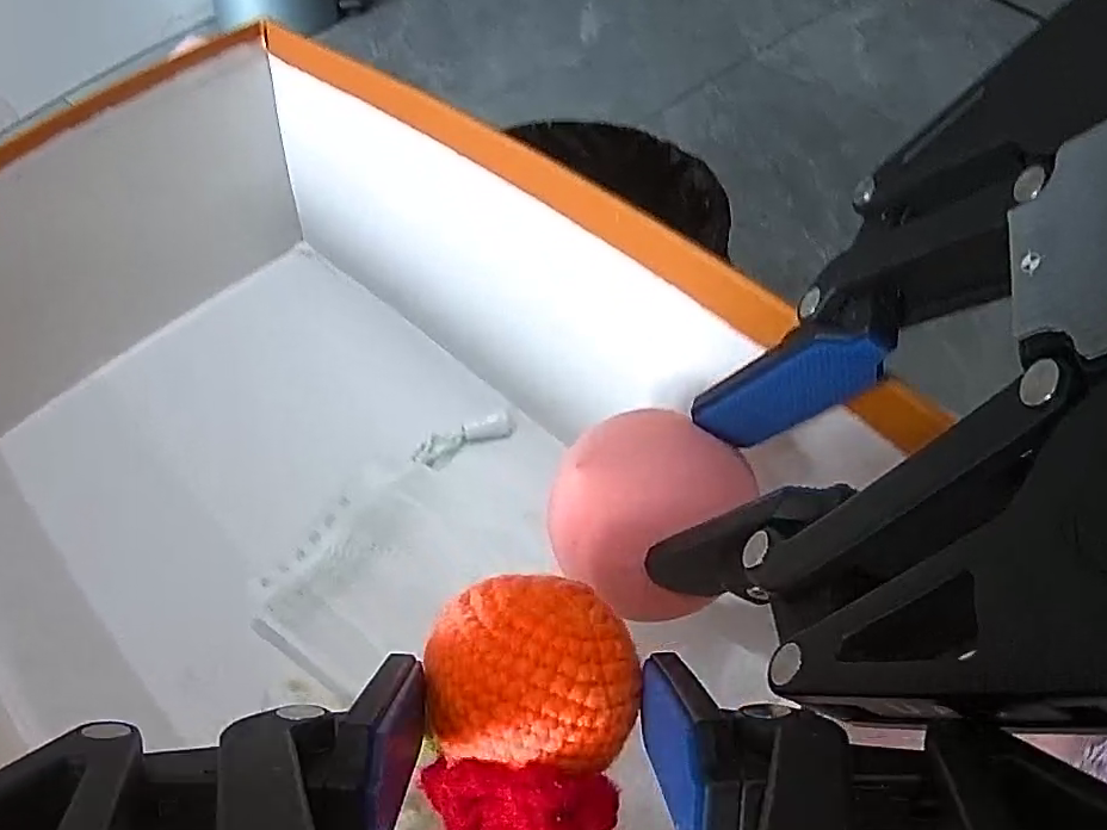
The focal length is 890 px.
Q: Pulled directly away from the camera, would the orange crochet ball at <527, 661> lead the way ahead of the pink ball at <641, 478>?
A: no
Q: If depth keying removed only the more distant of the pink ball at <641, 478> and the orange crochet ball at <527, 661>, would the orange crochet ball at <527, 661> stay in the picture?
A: yes
